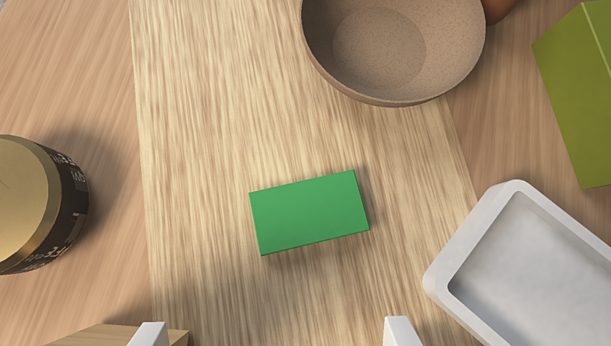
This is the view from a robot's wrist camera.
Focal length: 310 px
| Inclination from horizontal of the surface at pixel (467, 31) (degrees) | 64° |
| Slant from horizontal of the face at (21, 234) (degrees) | 0° |
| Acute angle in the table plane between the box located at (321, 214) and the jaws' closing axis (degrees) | 12° |
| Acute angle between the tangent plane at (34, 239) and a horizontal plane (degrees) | 44° |
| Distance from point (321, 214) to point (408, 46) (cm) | 15.0 centimeters |
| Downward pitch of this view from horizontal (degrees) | 77° |
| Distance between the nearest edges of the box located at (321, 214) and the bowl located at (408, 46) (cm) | 4.4 centimeters |
